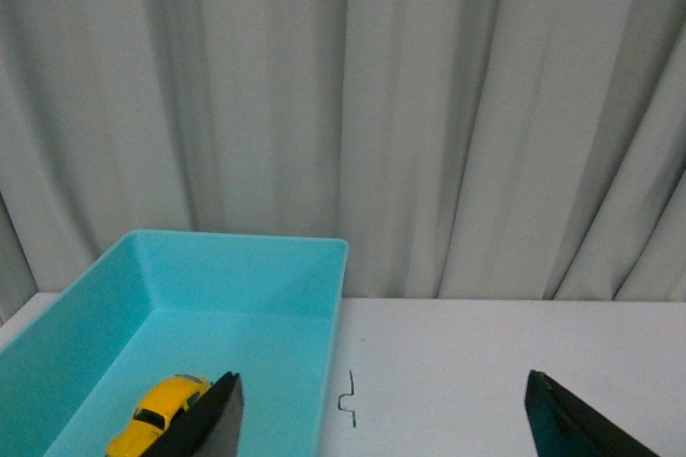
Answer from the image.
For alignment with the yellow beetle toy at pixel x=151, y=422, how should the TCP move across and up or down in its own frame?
5.9 in left, 8.3 in down
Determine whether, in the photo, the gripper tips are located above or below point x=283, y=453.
Above
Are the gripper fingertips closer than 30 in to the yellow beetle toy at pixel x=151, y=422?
Yes
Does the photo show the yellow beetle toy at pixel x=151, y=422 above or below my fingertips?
Below
